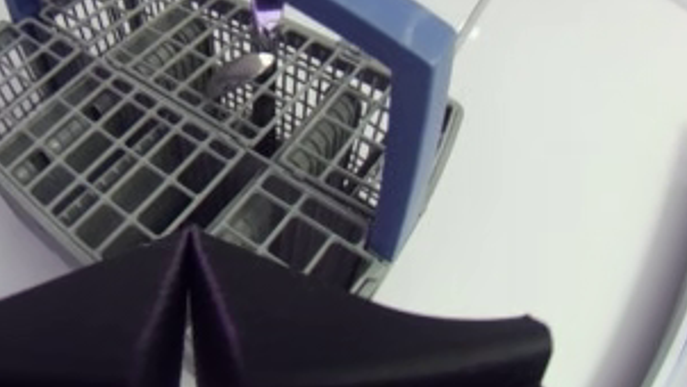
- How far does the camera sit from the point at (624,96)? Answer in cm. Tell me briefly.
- Around 41.7 cm.
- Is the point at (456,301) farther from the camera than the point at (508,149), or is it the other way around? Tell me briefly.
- I think the point at (508,149).
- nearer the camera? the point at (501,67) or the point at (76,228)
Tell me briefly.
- The point at (76,228) is the nearer one.
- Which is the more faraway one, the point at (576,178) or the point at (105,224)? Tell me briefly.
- The more distant is the point at (576,178).
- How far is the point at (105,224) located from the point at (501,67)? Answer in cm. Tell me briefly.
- roughly 35.0 cm
